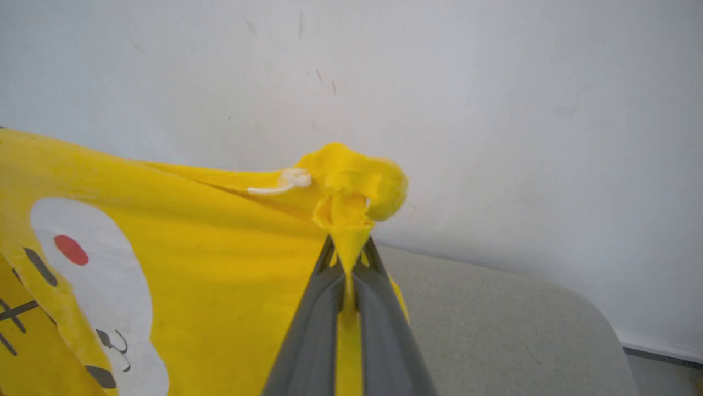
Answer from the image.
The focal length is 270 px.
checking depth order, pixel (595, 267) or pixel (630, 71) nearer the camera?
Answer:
pixel (630, 71)
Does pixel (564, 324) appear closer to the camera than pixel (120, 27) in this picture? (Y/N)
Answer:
Y
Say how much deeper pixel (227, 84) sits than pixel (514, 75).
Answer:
11.3 centimetres
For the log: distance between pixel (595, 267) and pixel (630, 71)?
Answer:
28.5 centimetres
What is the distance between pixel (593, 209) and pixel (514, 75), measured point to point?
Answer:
20.7 centimetres
